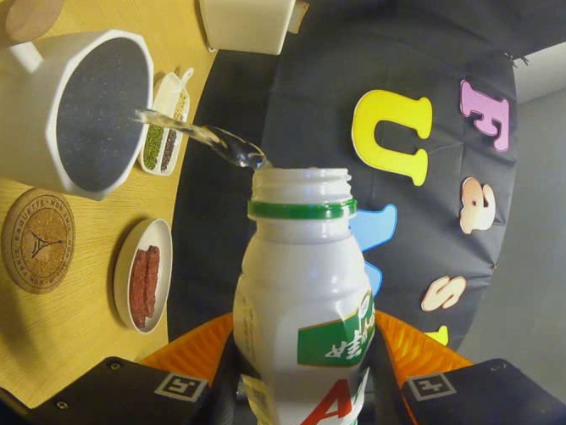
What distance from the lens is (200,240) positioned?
73.2cm

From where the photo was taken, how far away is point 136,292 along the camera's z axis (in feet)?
0.969

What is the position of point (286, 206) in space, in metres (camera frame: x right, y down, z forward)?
(0.001, -0.002, 0.088)

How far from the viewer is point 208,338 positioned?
0.352 feet

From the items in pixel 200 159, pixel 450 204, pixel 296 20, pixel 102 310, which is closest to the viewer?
pixel 102 310

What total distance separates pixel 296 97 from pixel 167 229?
0.599 meters

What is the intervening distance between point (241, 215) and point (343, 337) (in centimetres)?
67.5

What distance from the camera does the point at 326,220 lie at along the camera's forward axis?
8.9 cm

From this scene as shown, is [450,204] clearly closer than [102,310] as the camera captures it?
No

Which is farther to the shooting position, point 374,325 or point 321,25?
point 321,25

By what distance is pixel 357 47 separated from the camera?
0.775 metres

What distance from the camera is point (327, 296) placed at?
0.283ft

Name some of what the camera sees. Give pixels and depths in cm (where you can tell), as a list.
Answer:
- white plastic bottle [303,310]: 8.5 cm
- big white cup [53,111]
- round cork coaster [38,240]
- round wooden lid [34,11]
- cream toaster-like box [251,9]: 32.8 cm

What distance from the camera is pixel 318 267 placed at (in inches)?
3.48

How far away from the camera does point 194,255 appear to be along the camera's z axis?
732mm

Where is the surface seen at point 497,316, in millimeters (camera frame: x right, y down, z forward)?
(1038, 615, 973)

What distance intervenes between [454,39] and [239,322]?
1405 millimetres

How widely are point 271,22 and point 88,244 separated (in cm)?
46.1
